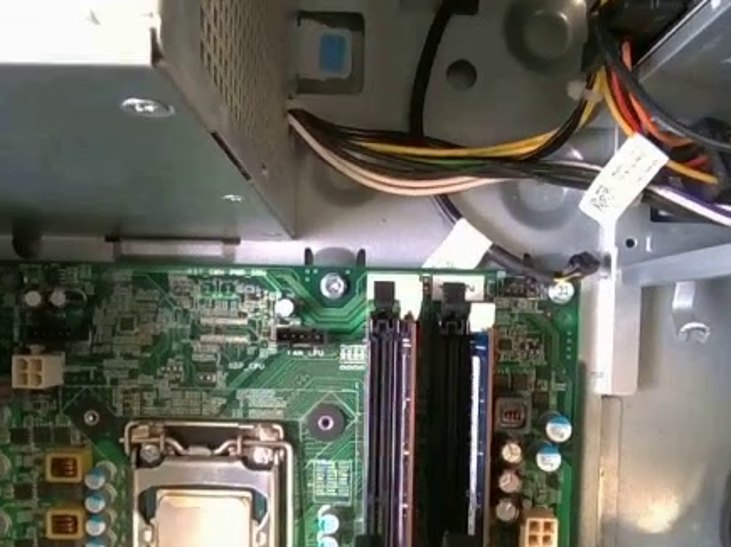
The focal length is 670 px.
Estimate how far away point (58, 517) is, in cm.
20.8
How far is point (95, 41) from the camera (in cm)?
6.8
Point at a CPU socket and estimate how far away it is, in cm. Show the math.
Position in the image: (211, 478)
Opposite edges: (133, 523), (280, 523)
Span in pixels = 280 - 133 = 147 px
Real span ≈ 4.6 cm
Distance = focal length * real span / span in pixels = 670 * 4.6 / 147 = 21.0 cm
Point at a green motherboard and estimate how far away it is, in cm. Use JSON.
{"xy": [4, 406], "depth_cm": 21.1}
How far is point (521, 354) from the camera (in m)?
0.21
